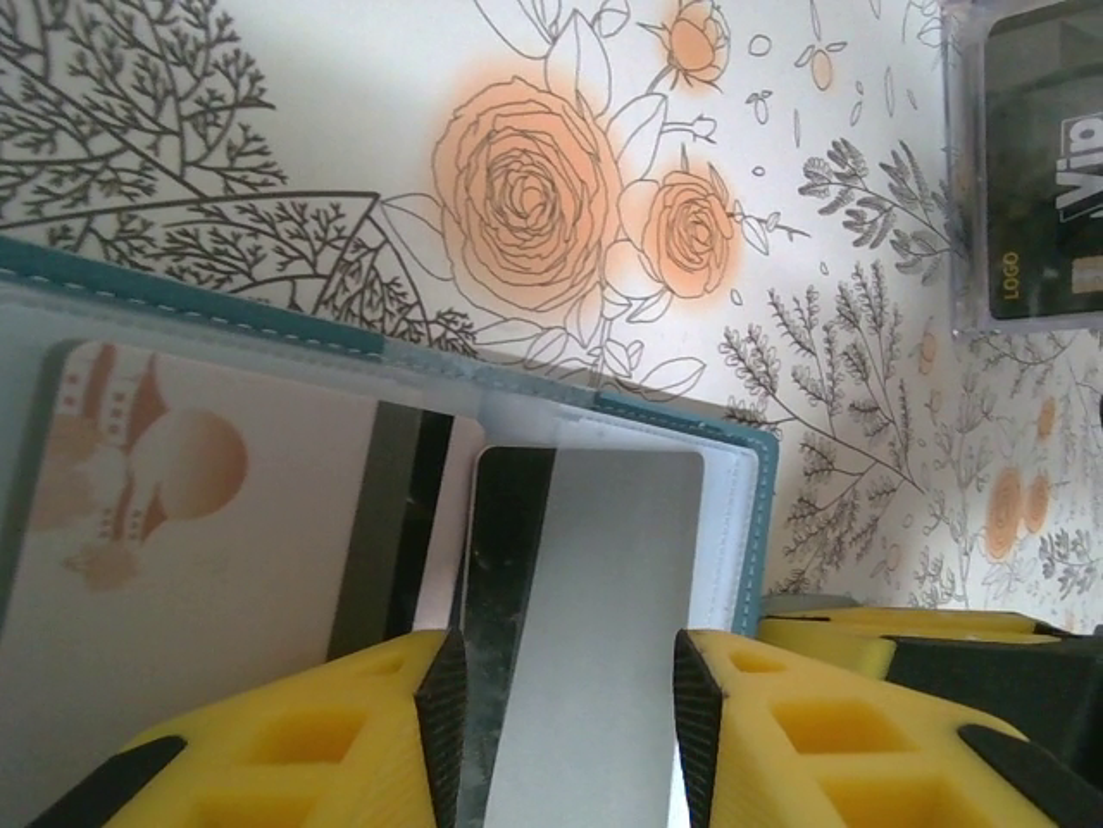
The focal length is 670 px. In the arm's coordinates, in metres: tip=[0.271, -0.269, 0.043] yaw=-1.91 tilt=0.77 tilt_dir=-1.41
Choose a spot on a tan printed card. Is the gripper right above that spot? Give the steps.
Tan printed card: pixel (190, 501)
Where the gripper would land: (476, 610)
Offset right in the image ≈ -0.041 m
Offset up in the image ≈ 0.026 m
Image right, in the arm's axes = (cos(yaw), sin(yaw)) = (cos(-1.91), sin(-1.91)) = (-0.333, -0.943)
Image up, in the arm's axes = (-sin(yaw), cos(yaw)) = (0.943, -0.333)
Move = offset right × image right + offset up × image up = -0.041 × (-0.333, -0.943) + 0.026 × (0.943, -0.333) = (0.038, 0.030) m
Goal = tip + move = (0.271, -0.269) + (0.038, 0.030) = (0.309, -0.239) m
Length of the move = √(0.038² + 0.030²) = 0.048 m
Lined up (within 0.02 m)? 0.048 ≥ 0.02, so no
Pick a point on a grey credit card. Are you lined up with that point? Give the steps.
Grey credit card: pixel (595, 570)
Where the gripper would land: (476, 610)
Offset right in the image ≈ 0.026 m
Offset up in the image ≈ 0.001 m
Image right, in the arm's axes = (cos(yaw), sin(yaw)) = (cos(-1.91), sin(-1.91)) = (-0.333, -0.943)
Image up, in the arm's axes = (-sin(yaw), cos(yaw)) = (0.943, -0.333)
Move = offset right × image right + offset up × image up = 0.026 × (-0.333, -0.943) + 0.001 × (0.943, -0.333) = (-0.008, -0.025) m
Goal = tip + move = (0.271, -0.269) + (-0.008, -0.025) = (0.263, -0.294) m
Length of the move = √((-0.008)² + (-0.025)²) = 0.026 m
Lined up (within 0.02 m)? 0.026 ≥ 0.02, so no
